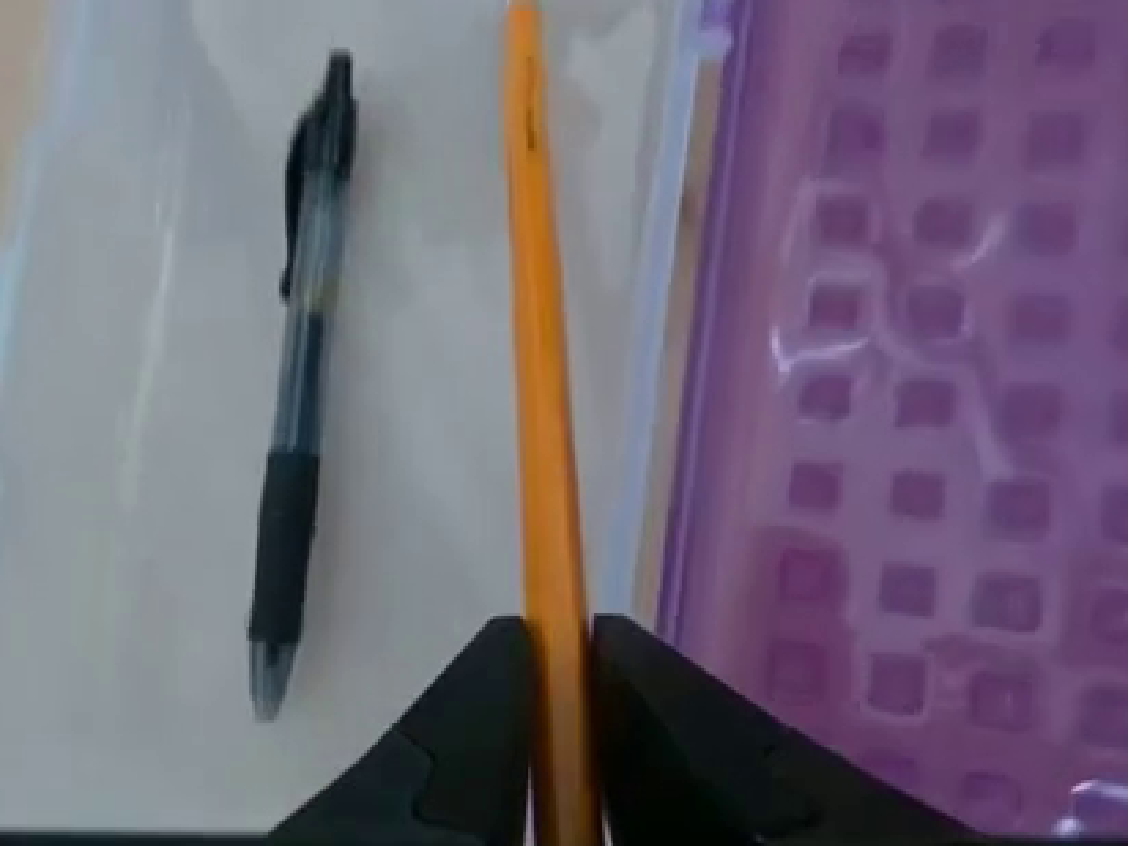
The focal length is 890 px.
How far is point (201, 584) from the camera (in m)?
0.194
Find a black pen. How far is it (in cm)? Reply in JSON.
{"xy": [321, 149], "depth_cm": 18.8}
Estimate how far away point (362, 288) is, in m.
0.188
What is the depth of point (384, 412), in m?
0.184
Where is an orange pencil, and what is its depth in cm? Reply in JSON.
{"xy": [565, 781], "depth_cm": 8.9}
